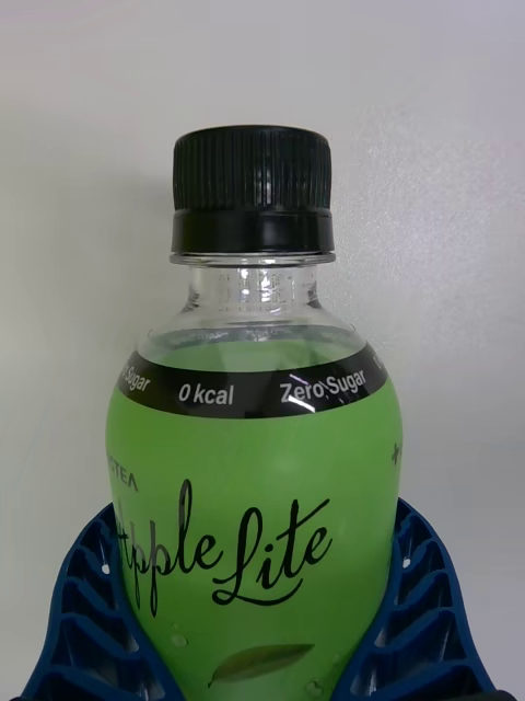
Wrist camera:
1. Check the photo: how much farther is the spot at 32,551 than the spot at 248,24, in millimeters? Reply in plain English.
The front-to-back separation from the spot at 248,24 back to the spot at 32,551 is 37 mm.
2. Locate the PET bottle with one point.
256,483
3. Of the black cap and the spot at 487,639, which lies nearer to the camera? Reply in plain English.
The nearer to the camera, of the black cap and the spot at 487,639, is the black cap.
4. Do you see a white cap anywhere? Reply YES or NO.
NO
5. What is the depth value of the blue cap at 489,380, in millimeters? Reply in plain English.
This photo doesn't show any blue cap.
